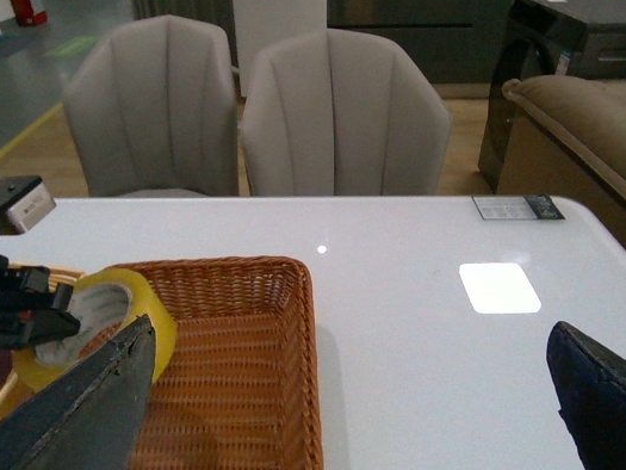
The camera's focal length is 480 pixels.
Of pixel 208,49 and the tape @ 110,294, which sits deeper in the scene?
pixel 208,49
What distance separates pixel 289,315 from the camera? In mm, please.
514 mm
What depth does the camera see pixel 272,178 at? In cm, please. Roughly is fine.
99 cm
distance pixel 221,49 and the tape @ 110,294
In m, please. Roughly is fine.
0.79 m
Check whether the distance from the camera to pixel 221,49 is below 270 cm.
yes
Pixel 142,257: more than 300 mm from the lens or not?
yes
